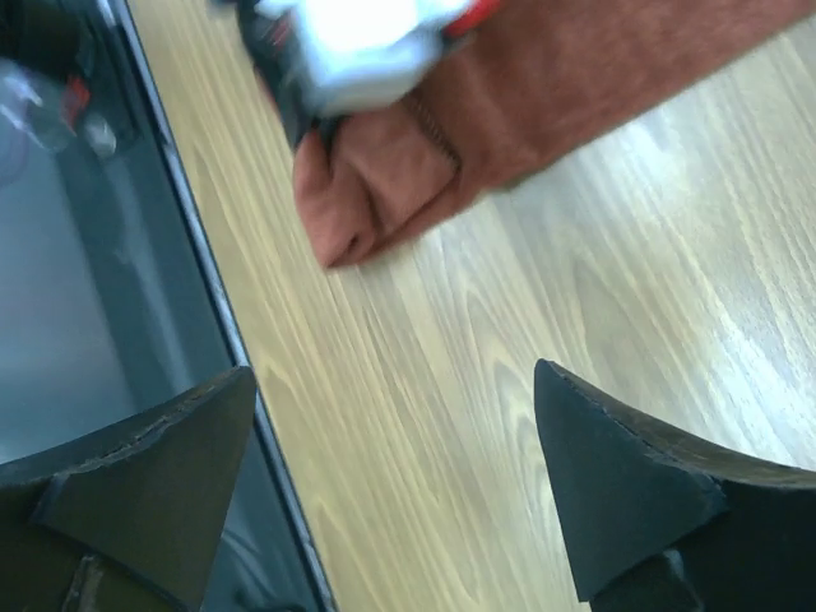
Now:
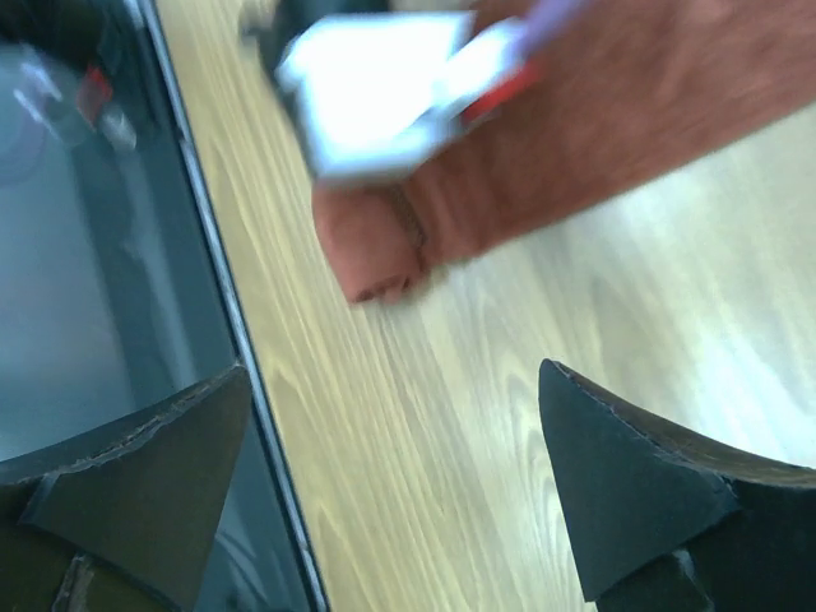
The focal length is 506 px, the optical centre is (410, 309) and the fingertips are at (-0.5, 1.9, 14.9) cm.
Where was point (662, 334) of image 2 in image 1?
[645, 316]
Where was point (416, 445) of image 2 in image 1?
[408, 437]
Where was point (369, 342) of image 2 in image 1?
[356, 335]
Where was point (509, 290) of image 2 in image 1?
[490, 273]
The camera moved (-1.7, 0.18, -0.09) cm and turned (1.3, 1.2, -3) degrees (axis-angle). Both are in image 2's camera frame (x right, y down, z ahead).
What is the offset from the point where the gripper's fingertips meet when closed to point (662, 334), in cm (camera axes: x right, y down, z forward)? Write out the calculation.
Match in image 1: (645, 316)
Lens distortion: small
Without the rotation = (645, 316) rotated by (-1.3, -1.2, 3) degrees = (631, 339)
Parallax in x = 631 - 662 = -31 px
Pixels from centre = 631 - 410 = 221 px
Depth = (focal length * move right - pixels from centre * move ahead) / parallax = (506 * (-1.7) - 221 * (-0.09)) / (-31) = (-860.2 - (-19.89)) / (-31) = -840.31 / (-31) = 27.1 cm
Right of the camera = (x - centre x) * depth / focal length = (662 - 410) * 27.1 / 506 = 13.5 cm
Down from the camera = (y - centre y) * depth / focal length = (334 - 309) * 27.1 / 506 = 1.3 cm
Offset = (right, down, depth) - fingertips = (13.5, 1.3, 27.1) - (-0.5, 1.9, 14.9) = (14.0, -0.6, 12.2) cm
If I closed now, would that point be between the fingertips? no
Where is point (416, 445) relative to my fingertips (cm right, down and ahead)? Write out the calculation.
Match in image 1: (408, 437)
Lens distortion: small
Without the rotation = (408, 437) rotated by (-1.3, -1.2, 3) degrees = (390, 449)
Parallax in x = 390 - 416 = -26 px
Pixels from centre = 390 - 410 = -20 px
Depth = (focal length * move right - pixels from centre * move ahead) / parallax = (506 * (-1.7) - (-20) * (-0.09)) / (-26) = (-860.2 - 1.8) / (-26) = -862 / (-26) = 33.2 cm
Right of the camera = (x - centre x) * depth / focal length = (416 - 410) * 33.2 / 506 = 0.4 cm
Down from the camera = (y - centre y) * depth / focal length = (445 - 309) * 33.2 / 506 = 8.9 cm
Offset = (right, down, depth) - fingertips = (0.4, 8.9, 33.2) - (-0.5, 1.9, 14.9) = (0.9, 7.0, 18.3) cm
If I closed now, would that point be between the fingertips? no
